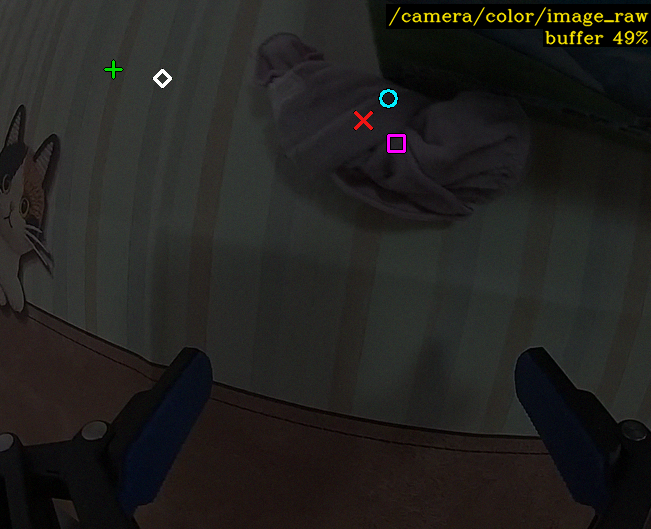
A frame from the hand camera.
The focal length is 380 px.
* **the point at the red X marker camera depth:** 127mm
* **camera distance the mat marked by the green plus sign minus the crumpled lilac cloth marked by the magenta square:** 58mm
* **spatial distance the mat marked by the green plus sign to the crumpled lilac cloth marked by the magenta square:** 184mm
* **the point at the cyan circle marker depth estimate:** 125mm
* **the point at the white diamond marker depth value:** 177mm
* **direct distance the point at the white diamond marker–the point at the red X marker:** 127mm
